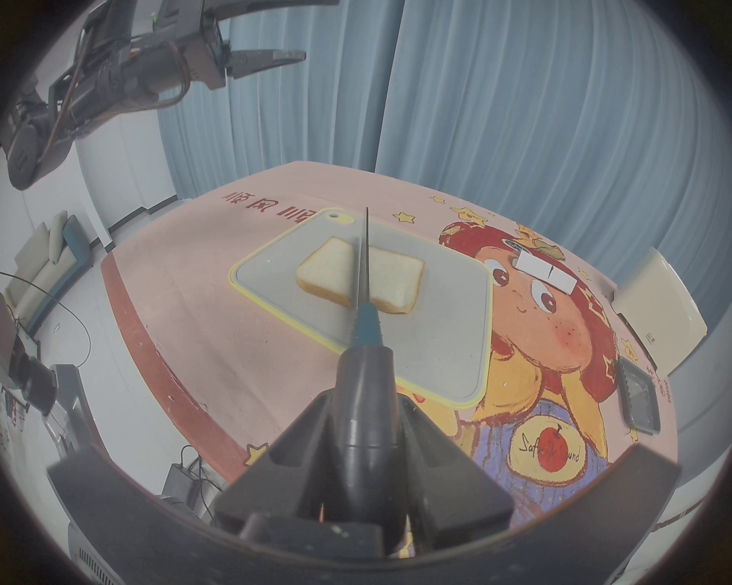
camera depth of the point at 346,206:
0.315 meters
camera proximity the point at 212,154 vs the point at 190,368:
The point at 190,368
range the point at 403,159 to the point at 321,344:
0.991 meters
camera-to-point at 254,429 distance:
0.098 meters
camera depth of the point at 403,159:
0.833 meters
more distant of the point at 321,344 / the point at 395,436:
The point at 321,344
